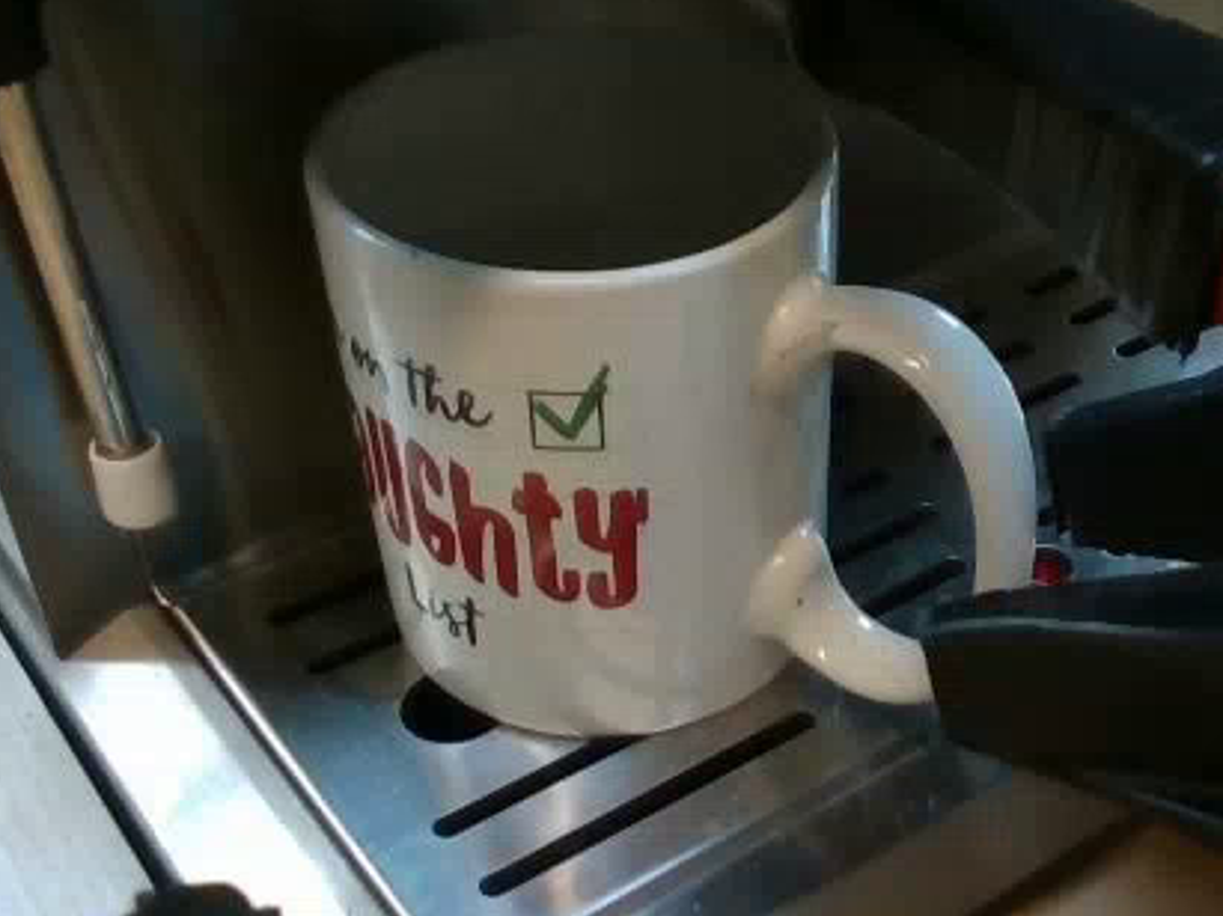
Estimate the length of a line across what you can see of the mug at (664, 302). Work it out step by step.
Actual size ≈ 11.3 cm
Opposite edges: (614, 39), (741, 696)
Size in pixels = √((741 − 614)² + (696 − 39)²) = 669 px
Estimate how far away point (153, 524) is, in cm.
32.0
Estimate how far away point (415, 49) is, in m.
0.302
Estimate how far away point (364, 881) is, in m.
0.292
